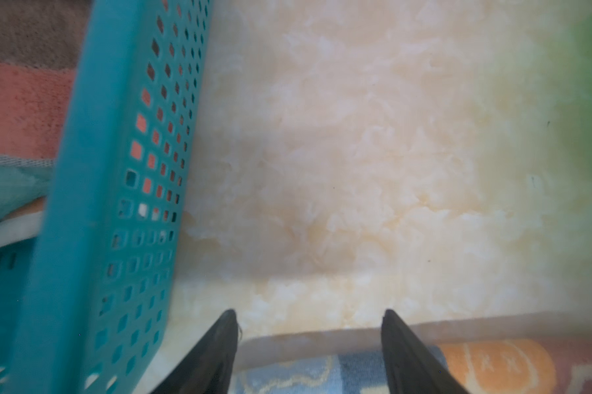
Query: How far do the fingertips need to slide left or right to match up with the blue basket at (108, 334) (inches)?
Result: left 3.0
